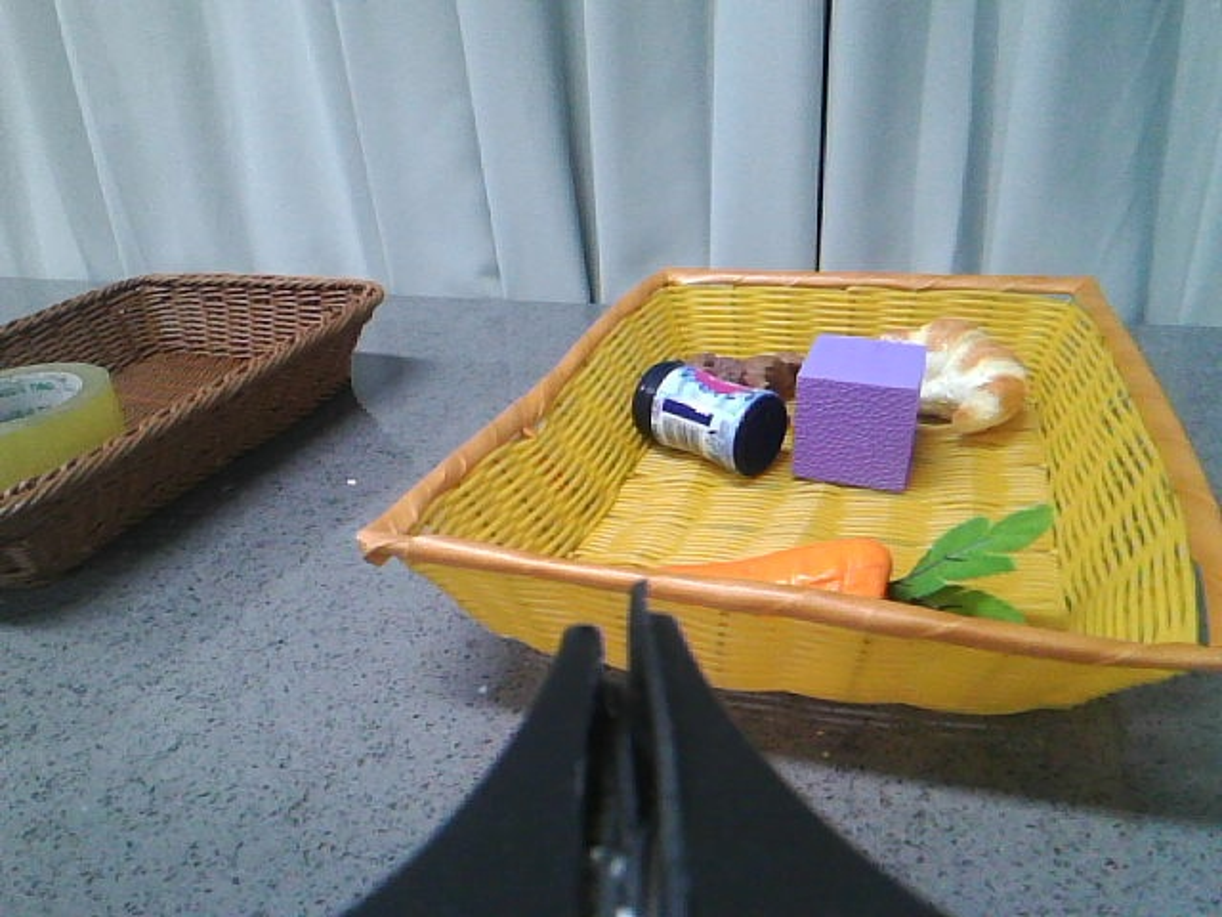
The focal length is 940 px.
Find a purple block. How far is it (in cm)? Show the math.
Position in the image: (858, 413)
Edge pixels: (846, 486), (865, 339)
Size in the image = √((865 - 846)² + (486 - 339)²) = 148 px
Physical size ≈ 8.2 cm
Depth = focal length · physical size / size in the image = 940 · 8.2 / 148 = 52.1 cm
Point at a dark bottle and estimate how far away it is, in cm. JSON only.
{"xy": [707, 413], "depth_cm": 50.0}
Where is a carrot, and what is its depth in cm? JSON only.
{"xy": [793, 566], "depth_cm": 36.6}
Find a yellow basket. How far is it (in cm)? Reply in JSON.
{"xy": [764, 612], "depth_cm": 29.8}
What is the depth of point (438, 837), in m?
0.07
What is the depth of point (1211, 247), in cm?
66.7
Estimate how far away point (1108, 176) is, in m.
0.67
